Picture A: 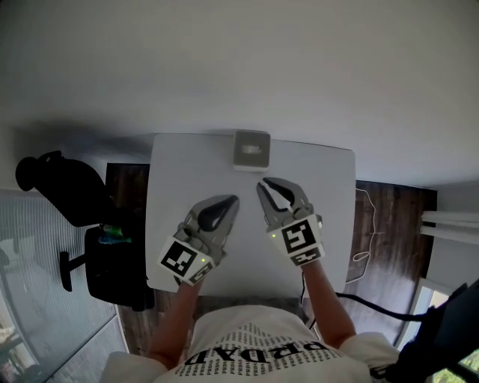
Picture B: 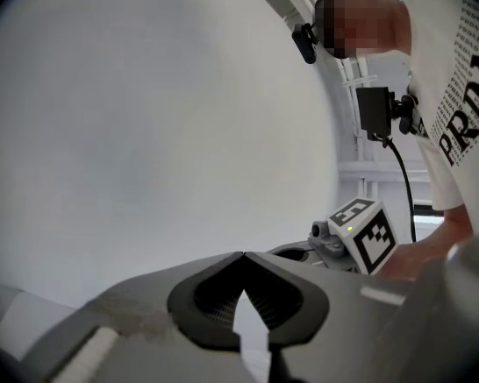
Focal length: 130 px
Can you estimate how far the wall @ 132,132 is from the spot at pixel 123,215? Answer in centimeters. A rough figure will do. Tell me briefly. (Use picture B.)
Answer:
~18 cm
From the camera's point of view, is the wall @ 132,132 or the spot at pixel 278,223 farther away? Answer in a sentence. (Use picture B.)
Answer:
The spot at pixel 278,223 is farther.
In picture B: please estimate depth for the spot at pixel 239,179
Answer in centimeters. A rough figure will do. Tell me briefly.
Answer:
Roughly 43 cm.
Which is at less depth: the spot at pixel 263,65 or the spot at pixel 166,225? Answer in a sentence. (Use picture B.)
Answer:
That's the spot at pixel 166,225.
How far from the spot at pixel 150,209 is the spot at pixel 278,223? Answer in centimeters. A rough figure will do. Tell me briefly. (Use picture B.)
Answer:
53 cm
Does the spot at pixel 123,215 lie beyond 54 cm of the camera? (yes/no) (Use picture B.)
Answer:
No
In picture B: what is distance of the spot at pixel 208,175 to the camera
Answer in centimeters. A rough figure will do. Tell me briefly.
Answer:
Somewhere near 35 cm.
